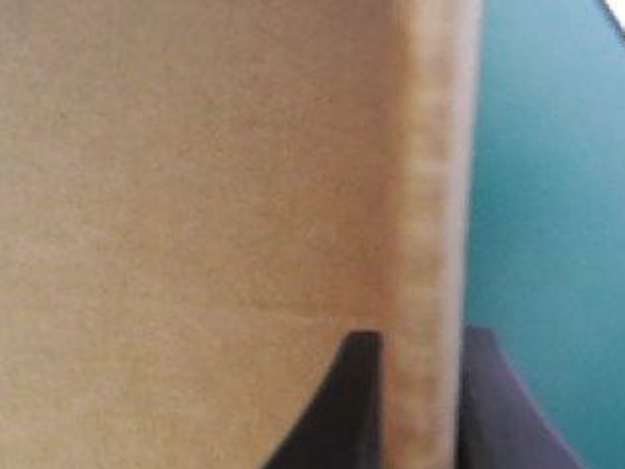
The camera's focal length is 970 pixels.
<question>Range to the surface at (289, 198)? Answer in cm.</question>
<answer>It's about 16.5cm away.</answer>
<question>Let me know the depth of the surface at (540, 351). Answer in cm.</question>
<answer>25.3cm from the camera.</answer>
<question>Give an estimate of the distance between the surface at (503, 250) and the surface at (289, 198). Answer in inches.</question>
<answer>Around 3.9in, point to point.</answer>
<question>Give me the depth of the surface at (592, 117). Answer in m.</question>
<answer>Roughly 0.241m from the viewpoint.</answer>
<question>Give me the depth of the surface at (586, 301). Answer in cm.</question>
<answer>Looks like 25.0cm.</answer>
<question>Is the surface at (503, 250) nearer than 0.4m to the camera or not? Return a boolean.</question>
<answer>True</answer>
